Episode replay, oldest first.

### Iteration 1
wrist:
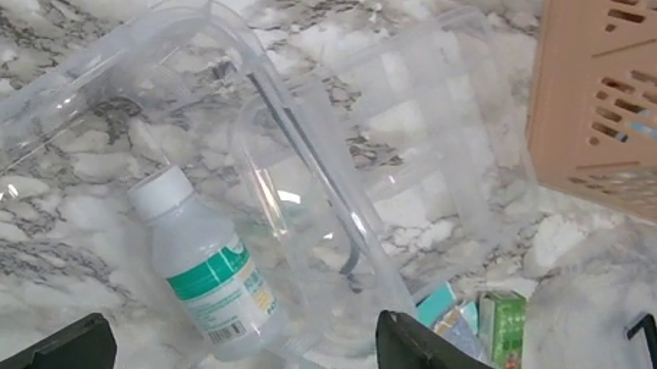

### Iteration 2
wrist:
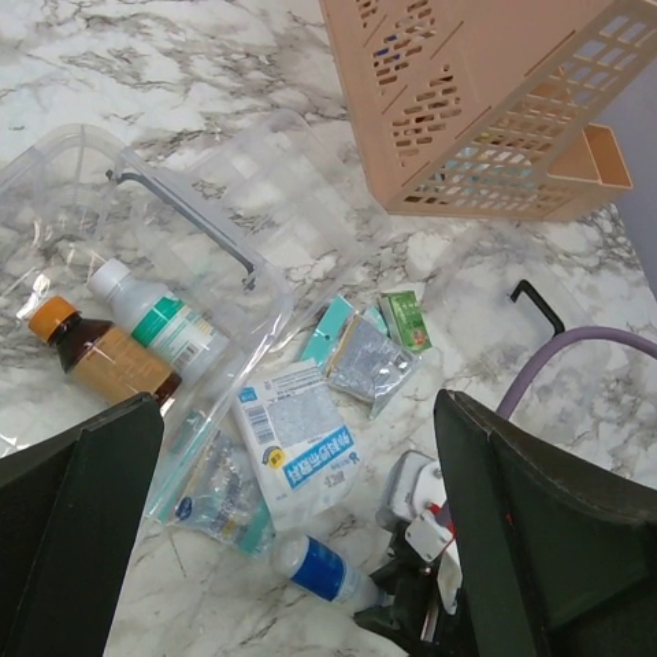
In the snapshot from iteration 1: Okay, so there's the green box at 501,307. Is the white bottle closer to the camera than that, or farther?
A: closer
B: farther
A
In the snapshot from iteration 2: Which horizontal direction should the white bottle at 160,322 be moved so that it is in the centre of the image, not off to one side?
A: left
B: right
B
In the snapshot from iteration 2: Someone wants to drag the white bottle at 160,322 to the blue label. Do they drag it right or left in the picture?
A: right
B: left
A
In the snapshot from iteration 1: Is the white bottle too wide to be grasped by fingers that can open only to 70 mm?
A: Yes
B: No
B
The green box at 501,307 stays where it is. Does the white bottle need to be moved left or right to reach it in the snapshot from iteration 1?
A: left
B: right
B
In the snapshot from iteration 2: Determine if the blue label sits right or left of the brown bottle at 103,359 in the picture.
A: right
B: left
A
